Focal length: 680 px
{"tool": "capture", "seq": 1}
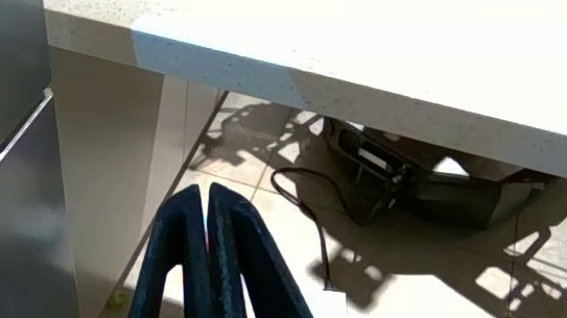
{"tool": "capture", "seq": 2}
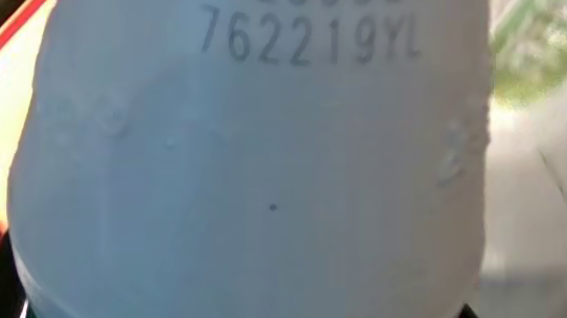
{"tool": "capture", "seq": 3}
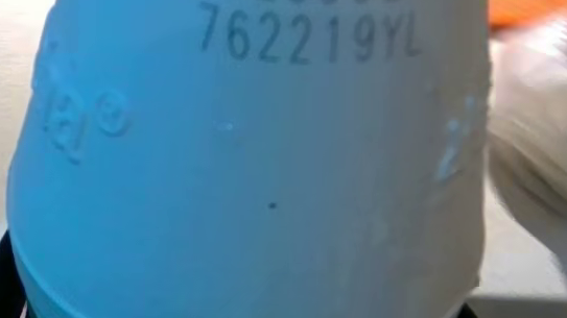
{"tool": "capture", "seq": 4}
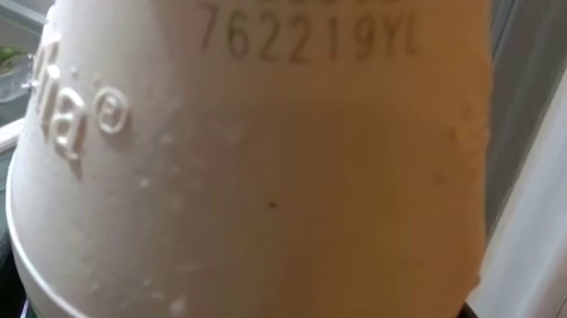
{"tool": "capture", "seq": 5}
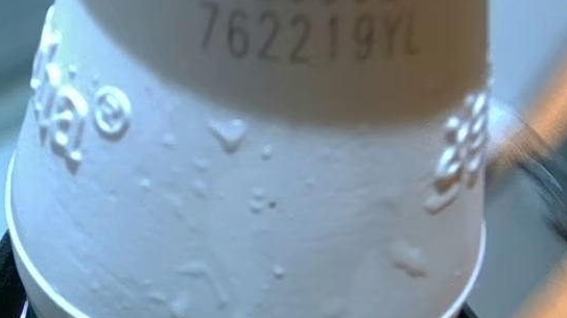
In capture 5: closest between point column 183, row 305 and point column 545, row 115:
Point column 183, row 305.
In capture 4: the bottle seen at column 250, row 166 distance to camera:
6.0 cm.
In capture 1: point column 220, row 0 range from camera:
66.2 cm.
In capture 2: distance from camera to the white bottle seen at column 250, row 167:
6.1 cm.
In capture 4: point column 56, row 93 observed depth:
6.6 cm.
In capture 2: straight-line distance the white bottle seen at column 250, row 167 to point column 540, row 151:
24.1 cm.
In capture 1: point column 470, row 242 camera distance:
168.4 cm.
